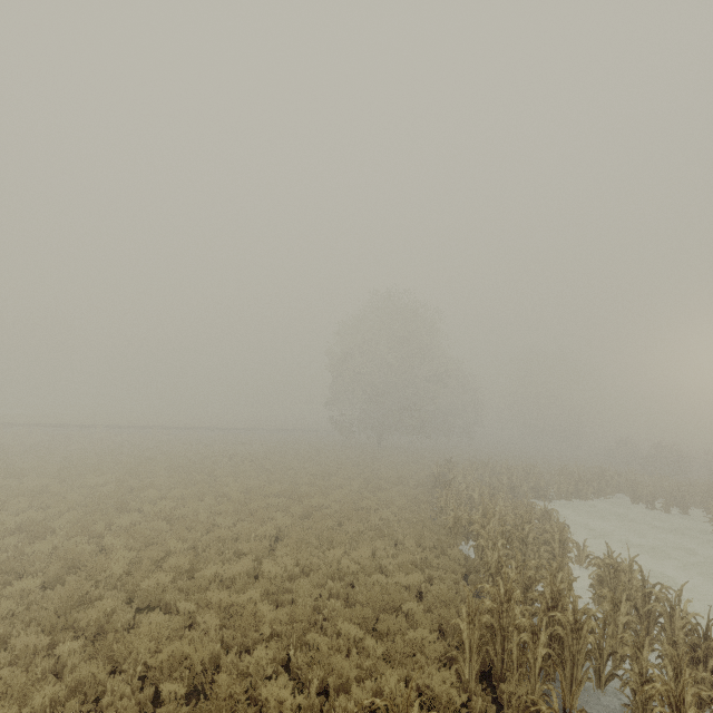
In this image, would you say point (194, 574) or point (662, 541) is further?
point (662, 541)

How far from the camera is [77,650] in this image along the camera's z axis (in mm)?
6020

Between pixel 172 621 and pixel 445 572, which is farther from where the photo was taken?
pixel 445 572

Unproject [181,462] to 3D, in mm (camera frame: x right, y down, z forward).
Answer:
(-11443, 6939, 23250)

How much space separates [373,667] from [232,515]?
343 inches

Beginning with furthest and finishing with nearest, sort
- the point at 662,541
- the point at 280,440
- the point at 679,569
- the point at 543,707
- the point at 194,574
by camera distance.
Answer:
the point at 280,440 → the point at 662,541 → the point at 679,569 → the point at 194,574 → the point at 543,707

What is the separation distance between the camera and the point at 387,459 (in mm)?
32250

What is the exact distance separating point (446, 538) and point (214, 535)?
7.76m

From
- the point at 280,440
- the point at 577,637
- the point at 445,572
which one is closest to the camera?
the point at 577,637

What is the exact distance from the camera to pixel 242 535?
459 inches

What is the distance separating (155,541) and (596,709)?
1159 cm

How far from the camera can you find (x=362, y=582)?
30.8ft

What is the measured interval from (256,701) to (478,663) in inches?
153

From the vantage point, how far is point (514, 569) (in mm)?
8789

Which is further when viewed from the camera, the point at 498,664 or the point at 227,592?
the point at 227,592

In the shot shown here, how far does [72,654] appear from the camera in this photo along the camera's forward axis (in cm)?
595

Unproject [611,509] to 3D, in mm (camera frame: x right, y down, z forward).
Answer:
(16714, 10057, 23406)

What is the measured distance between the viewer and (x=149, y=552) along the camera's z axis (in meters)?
9.55

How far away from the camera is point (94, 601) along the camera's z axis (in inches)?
309

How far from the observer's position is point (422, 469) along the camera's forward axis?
2831 cm
